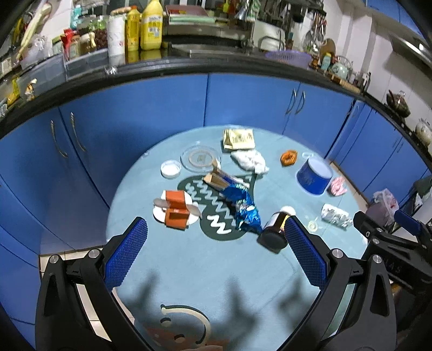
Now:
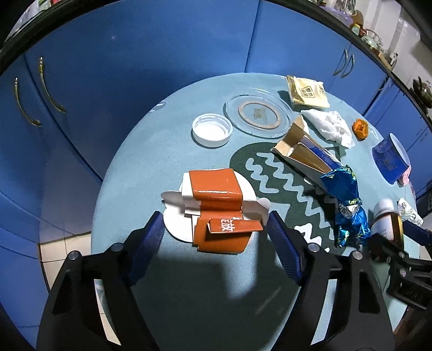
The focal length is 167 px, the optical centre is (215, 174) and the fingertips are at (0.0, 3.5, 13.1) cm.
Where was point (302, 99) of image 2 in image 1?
[232, 144]
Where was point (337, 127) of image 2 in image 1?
[252, 160]
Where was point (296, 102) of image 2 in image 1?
[226, 148]
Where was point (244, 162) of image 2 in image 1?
[185, 185]
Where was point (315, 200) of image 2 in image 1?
[224, 204]
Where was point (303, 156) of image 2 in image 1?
[216, 181]
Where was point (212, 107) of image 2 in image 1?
[174, 155]
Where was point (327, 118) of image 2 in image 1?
[246, 156]
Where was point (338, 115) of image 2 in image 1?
[256, 152]
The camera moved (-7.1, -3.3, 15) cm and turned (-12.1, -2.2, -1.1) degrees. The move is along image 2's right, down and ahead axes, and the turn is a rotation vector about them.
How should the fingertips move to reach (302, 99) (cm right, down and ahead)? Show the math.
In image 1: (232, 144)
Lens distortion: too large to triangulate
Depth by eye ≈ 20.0 cm
Right of the camera ≈ 12.5 cm
Down from the camera ≈ -10.8 cm
Offset = (right, down, depth) − fingertips = (12.5, -10.8, 20.0) − (0.0, 3.5, 13.1) = (12.5, -14.3, 6.9) cm
Is that point where the fingertips would close? no
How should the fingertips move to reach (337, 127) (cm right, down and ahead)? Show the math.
In image 1: (252, 160)
Lens distortion: too large to triangulate
Depth by eye ≈ 16.9 cm
Right of the camera ≈ 16.0 cm
Down from the camera ≈ -6.1 cm
Offset = (right, down, depth) − fingertips = (16.0, -6.1, 16.9) − (0.0, 3.5, 13.1) = (16.0, -9.6, 3.8) cm
Is that point where the fingertips would close? no
